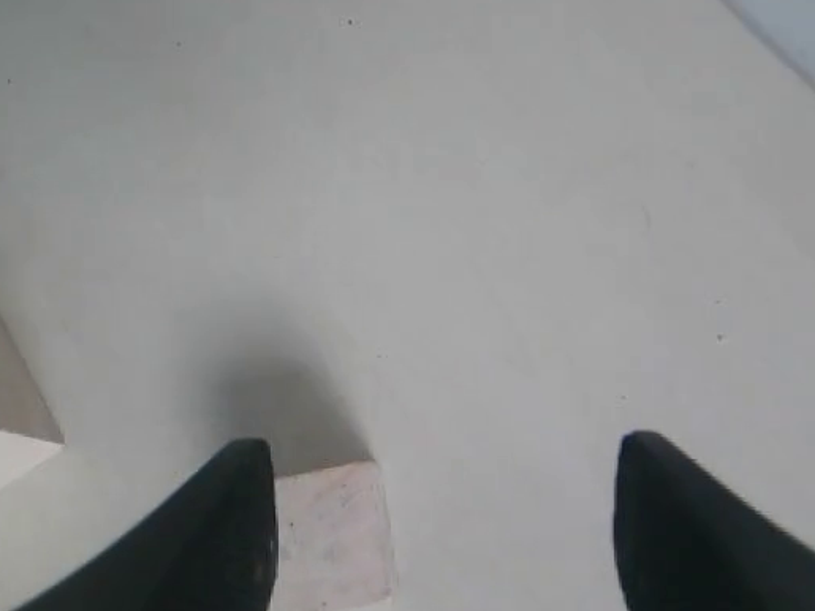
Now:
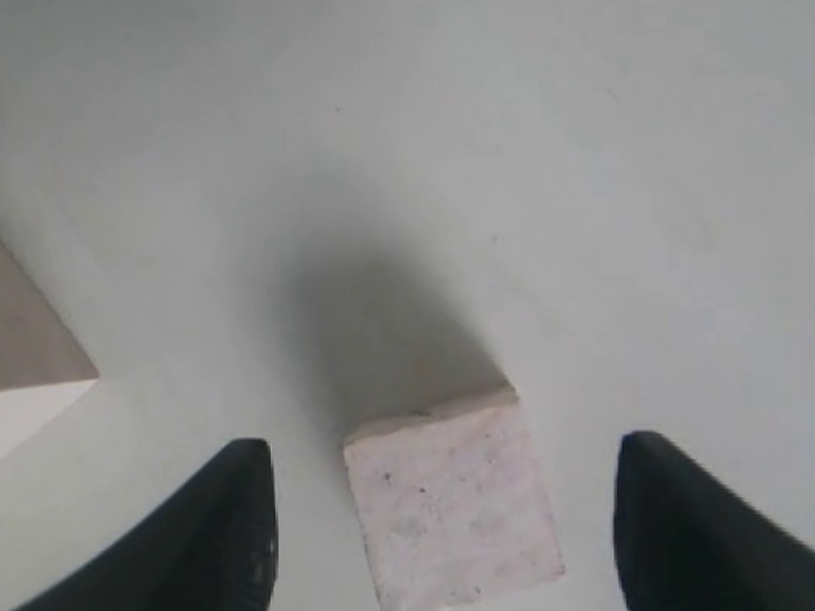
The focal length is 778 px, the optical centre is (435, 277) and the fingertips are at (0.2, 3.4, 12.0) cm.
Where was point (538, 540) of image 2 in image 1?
[372, 568]
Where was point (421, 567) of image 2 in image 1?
[284, 584]
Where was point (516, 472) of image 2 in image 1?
[361, 515]
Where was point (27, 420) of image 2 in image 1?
[12, 465]
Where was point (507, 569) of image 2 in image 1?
[347, 589]
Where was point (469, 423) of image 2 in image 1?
[332, 475]
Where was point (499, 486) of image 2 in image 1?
[348, 525]
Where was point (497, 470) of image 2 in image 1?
[348, 513]
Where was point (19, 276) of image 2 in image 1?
[17, 361]
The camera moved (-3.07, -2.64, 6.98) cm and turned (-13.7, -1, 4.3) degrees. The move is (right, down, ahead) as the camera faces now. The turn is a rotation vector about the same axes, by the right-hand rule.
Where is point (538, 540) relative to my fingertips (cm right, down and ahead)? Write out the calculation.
In image 1: (372, 568)
Lens distortion: small
Corrected for the turn = (372, 568) rotated by (13.7, 1, -4.3) degrees = (403, 373)
Parallax in y = 373 − 540 = -167 px
Pixels from centre = 373 − 277 = 96 px
Depth = (focal length × move down − pixels from centre × move ahead) ÷ parallax = (778 × (-2.64) − 96 × 6.98) ÷ (-167) = (-2053.92 − 670.08) ÷ (-167) = -2724 ÷ (-167) = 16.3 cm
Right of the camera = (x − centre x) × depth ÷ focal length = (538 − 435) × 16.3 ÷ 778 = 2.2 cm
Down from the camera = (y − centre y) × depth ÷ focal length = (540 − 277) × 16.3 ÷ 778 = 5.5 cm
Offset = (right, down, depth) − fingertips = (2.2, 5.5, 16.3) − (0.2, 3.4, 12.0) = (2.0, 2.1, 4.3) cm
Between the fingers? no
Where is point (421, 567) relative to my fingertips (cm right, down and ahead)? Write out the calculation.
In image 1: (284, 584)
Lens distortion: small
Corrected for the turn = (284, 584) rotated by (13.7, 1, -4.3) degrees = (322, 393)
Parallax in y = 393 − 567 = -174 px
Pixels from centre = 393 − 277 = 116 px
Depth = (focal length × move down − pixels from centre × move ahead) ÷ parallax = (778 × (-2.64) − 116 × 6.98) ÷ (-174) = (-2053.92 − 809.68) ÷ (-174) = -2863.6 ÷ (-174) = 16.5 cm
Right of the camera = (x − centre x) × depth ÷ focal length = (421 − 435) × 16.5 ÷ 778 = -0.3 cm
Down from the camera = (y − centre y) × depth ÷ focal length = (567 − 277) × 16.5 ÷ 778 = 6.2 cm
Offset = (right, down, depth) − fingertips = (-0.3, 6.2, 16.5) − (0.2, 3.4, 12.0) = (-0.5, 2.8, 4.5) cm
Between the fingers? no
